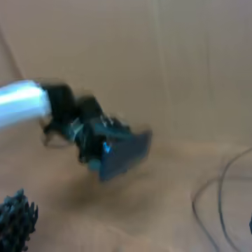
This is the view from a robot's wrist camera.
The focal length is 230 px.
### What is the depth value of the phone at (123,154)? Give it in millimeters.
436 millimeters.

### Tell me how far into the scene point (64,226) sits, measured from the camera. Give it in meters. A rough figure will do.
Roughly 0.59 meters from the viewpoint.

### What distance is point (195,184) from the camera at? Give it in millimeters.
Around 581 millimeters.

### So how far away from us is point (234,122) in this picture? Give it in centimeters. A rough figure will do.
Roughly 65 centimeters from the viewpoint.

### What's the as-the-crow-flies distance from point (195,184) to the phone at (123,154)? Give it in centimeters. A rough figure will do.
The distance is about 26 centimeters.

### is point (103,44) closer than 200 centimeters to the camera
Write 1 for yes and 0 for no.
1

